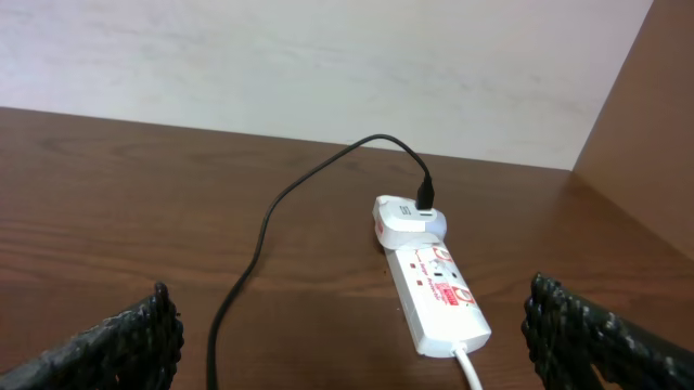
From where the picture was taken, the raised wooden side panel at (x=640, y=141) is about 21.8 inches away.
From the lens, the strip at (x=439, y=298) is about 11.6 inches away.
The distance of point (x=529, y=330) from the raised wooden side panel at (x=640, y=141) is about 25.2 inches.
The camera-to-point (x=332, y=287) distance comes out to 12.8 inches.
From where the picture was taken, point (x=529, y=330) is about 3.5 inches away.
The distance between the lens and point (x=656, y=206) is 20.5 inches.
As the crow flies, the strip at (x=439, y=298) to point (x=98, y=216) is 13.6 inches.
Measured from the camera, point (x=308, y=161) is 21.4 inches away.
